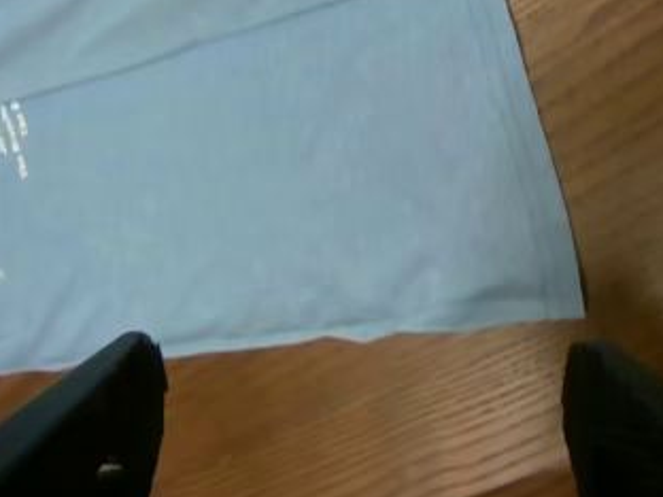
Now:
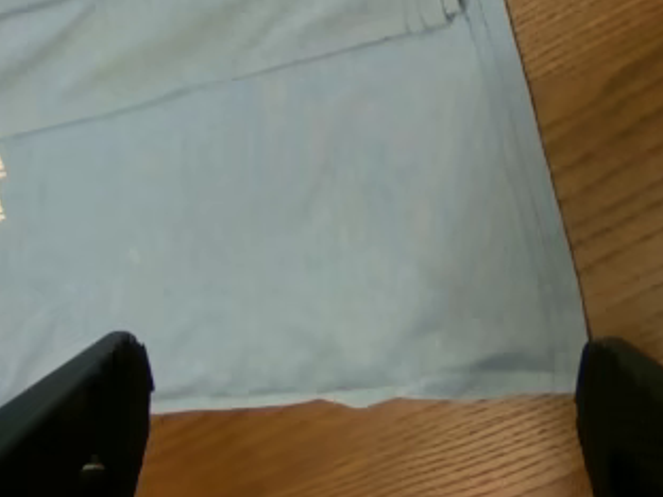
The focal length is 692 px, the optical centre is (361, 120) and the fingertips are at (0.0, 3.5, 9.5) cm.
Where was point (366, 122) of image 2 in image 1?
[363, 66]
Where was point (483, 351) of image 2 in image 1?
[479, 283]
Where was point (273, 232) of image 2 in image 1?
[277, 177]
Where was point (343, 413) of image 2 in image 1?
[349, 349]
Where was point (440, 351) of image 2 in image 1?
[439, 284]
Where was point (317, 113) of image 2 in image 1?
[317, 60]
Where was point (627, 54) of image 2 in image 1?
out of view
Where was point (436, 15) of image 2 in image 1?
out of view
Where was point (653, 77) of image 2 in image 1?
[630, 13]
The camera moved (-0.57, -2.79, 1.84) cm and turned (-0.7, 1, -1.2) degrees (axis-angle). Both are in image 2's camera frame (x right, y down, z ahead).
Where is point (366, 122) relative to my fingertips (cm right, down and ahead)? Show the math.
Match in image 1: (363, 66)
Lens distortion: small
With the camera's turn undone = (363, 66) rotated by (0.7, -1, 1.2) degrees = (352, 57)
Shift in y = 57 − 122 = -65 px
Pixels from centre = 57 − 120 = -63 px
Depth = (focal length × move down − pixels from centre × move ahead) / shift = (692 × (-2.79) − (-63) × 1.84) / (-65) = (-1930.68 − (-115.92)) / (-65) = -1814.76 / (-65) = 27.9 cm
Right of the camera = (x − centre x) × depth / focal length = (366 − 361) × 27.9 / 692 = 0.2 cm
Down from the camera = (y − centre y) × depth / focal length = (122 − 120) × 27.9 / 692 = 0.1 cm
Offset = (right, down, depth) − fingertips = (0.2, 0.1, 27.9) − (0.0, 3.5, 9.5) = (0.2, -3.4, 18.4) cm
Between the fingers? no
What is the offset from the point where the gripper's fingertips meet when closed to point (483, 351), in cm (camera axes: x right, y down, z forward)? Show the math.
Match in image 1: (479, 283)
Lens distortion: small
With the camera's turn undone = (479, 283) rotated by (0.7, -1, 1.2) degrees = (463, 276)
Shift in y = 276 − 351 = -75 px
Pixels from centre = 276 − 120 = 156 px
Depth = (focal length × move down − pixels from centre × move ahead) / shift = (692 × (-2.79) − 156 × 1.84) / (-75) = (-1930.68 − 287.04) / (-75) = -2217.72 / (-75) = 29.6 cm
Right of the camera = (x − centre x) × depth / focal length = (483 − 361) × 29.6 / 692 = 5.2 cm
Down from the camera = (y − centre y) × depth / focal length = (351 − 120) × 29.6 / 692 = 9.9 cm
Offset = (right, down, depth) − fingertips = (5.2, 9.9, 29.6) − (0.0, 3.5, 9.5) = (5.2, 6.4, 20.1) cm
Between the fingers? no
